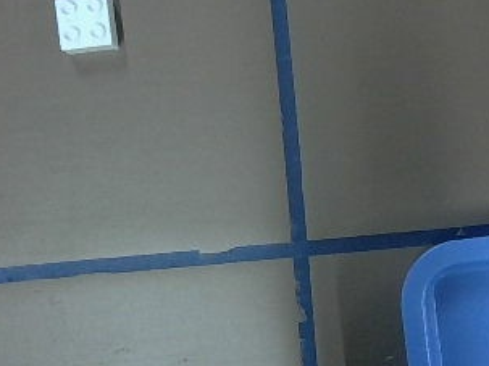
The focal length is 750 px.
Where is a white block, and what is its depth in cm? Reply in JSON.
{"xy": [84, 16], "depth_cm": 45.5}
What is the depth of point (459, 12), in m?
0.47
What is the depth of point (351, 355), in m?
0.47
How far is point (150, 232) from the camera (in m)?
0.47
